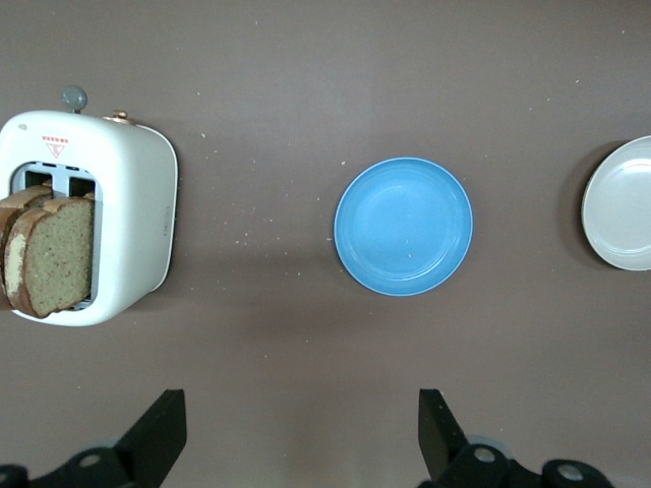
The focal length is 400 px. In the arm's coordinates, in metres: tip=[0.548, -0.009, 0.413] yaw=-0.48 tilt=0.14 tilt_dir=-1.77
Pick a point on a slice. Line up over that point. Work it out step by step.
Slice: at (48, 253)
Going straight down, the gripper lands at: (310, 228)
Error right in the picture ≈ -0.236 m
Error up in the picture ≈ 0.020 m (as if seen from straight overhead; perspective puts the point's pixel below the landing spot)
Picture right, in the arm's axes = (cos(yaw), sin(yaw)) = (cos(-0.48), sin(-0.48)) = (0.887, -0.462)
Picture up, in the arm's axes = (-sin(yaw), cos(yaw)) = (0.462, 0.887)
Move = error right × picture right + error up × picture up = -0.236 × (0.887, -0.462) + 0.020 × (0.462, 0.887) = (-0.200, 0.127) m
New position = tip + move = (0.548, -0.009) + (-0.200, 0.127) = (0.348, 0.118) m
Distance to move = √((-0.200)² + 0.127²) = 0.237 m
Lined up before the move (within 0.02 m)? 0.237 ≥ 0.02, so no
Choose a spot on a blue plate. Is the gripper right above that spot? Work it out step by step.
Blue plate: at (403, 219)
Going straight down, the gripper lands at: (310, 228)
Error right in the picture ≈ 0.134 m
Error up in the picture ≈ 0.010 m
Picture right, in the arm's axes = (cos(yaw), sin(yaw)) = (cos(-0.48), sin(-0.48)) = (0.887, -0.462)
Picture up, in the arm's axes = (-sin(yaw), cos(yaw)) = (0.462, 0.887)
Move = error right × picture right + error up × picture up = 0.134 × (0.887, -0.462) + 0.010 × (0.462, 0.887) = (0.123, -0.053) m
New position = tip + move = (0.548, -0.009) + (0.123, -0.053) = (0.671, -0.062) m
Distance to move = √(0.123² + (-0.053)²) = 0.134 m
Lined up (within 0.02 m)? 0.134 ≥ 0.02, so no
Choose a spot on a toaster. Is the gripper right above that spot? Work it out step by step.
Toaster: at (112, 157)
Going straight down, the gripper lands at: (310, 228)
Error right in the picture ≈ -0.193 m
Error up in the picture ≈ 0.105 m
Picture right, in the arm's axes = (cos(yaw), sin(yaw)) = (cos(-0.48), sin(-0.48)) = (0.887, -0.462)
Picture up, in the arm's axes = (-sin(yaw), cos(yaw)) = (0.462, 0.887)
Move = error right × picture right + error up × picture up = -0.193 × (0.887, -0.462) + 0.105 × (0.462, 0.887) = (-0.123, 0.182) m
New position = tip + move = (0.548, -0.009) + (-0.123, 0.182) = (0.425, 0.173) m
Distance to move = √((-0.123)² + 0.182²) = 0.220 m
Lined up (within 0.02 m)? 0.220 ≥ 0.02, so no
